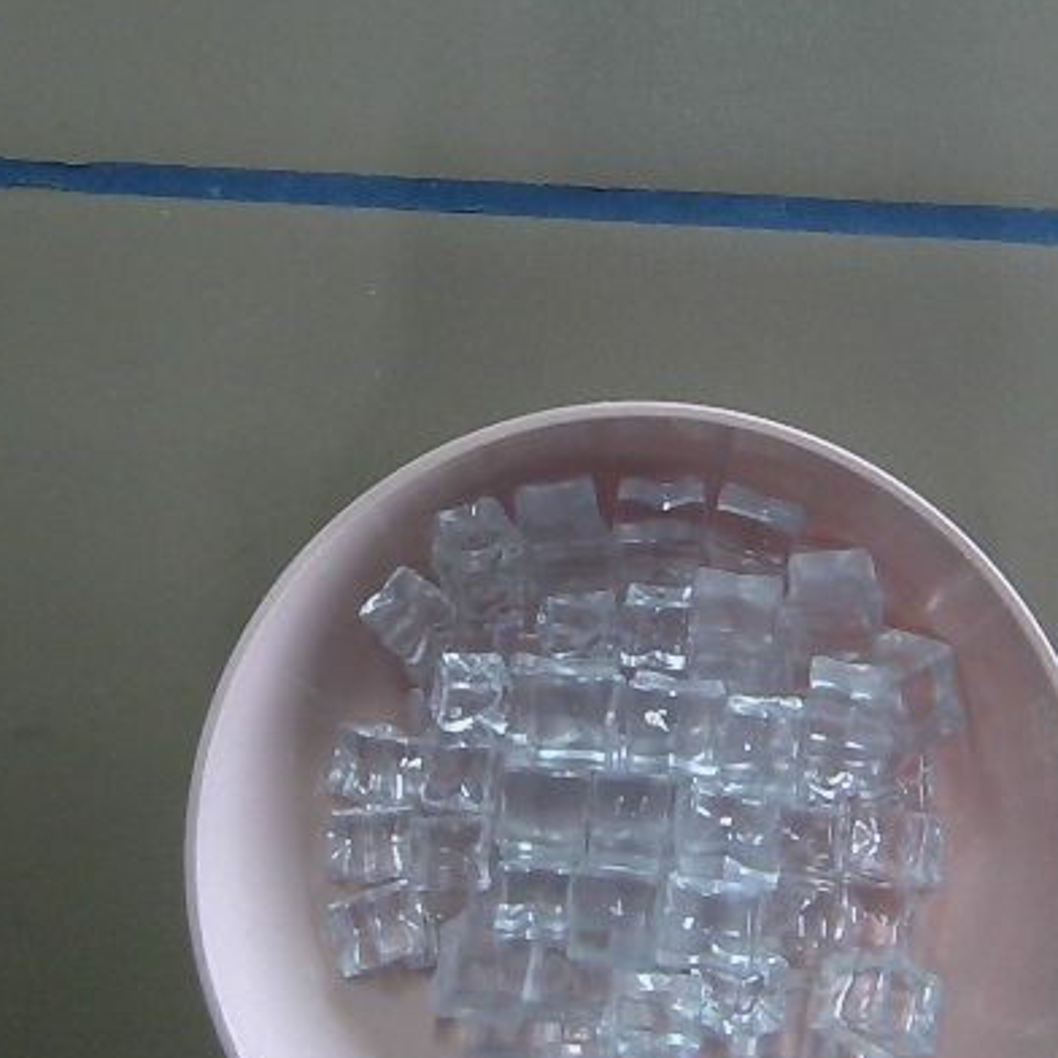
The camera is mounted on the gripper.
To bring the pink bowl located at x=1018, y=924 to the middle of the view, should the image content be dragged left or right?
left
Is the pink bowl located at x=1018, y=924 closer to the image's left edge than to its right edge?
no
